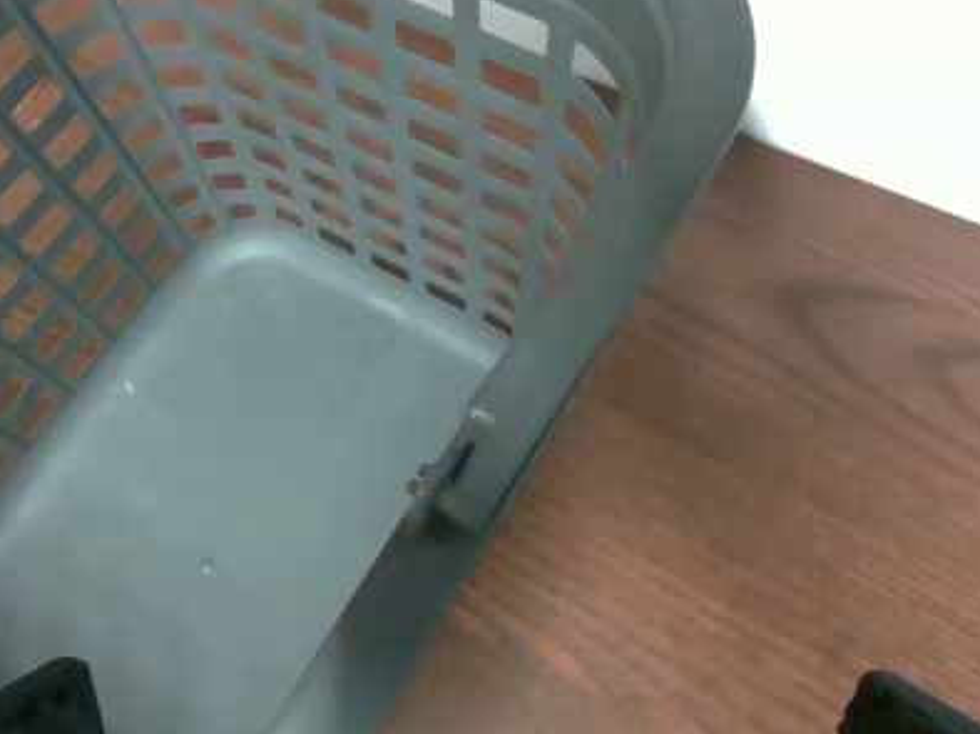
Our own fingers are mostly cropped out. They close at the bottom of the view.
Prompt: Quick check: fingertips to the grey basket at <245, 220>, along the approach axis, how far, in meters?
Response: 0.393 m.

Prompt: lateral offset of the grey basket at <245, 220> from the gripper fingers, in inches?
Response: 5.3 in to the left.

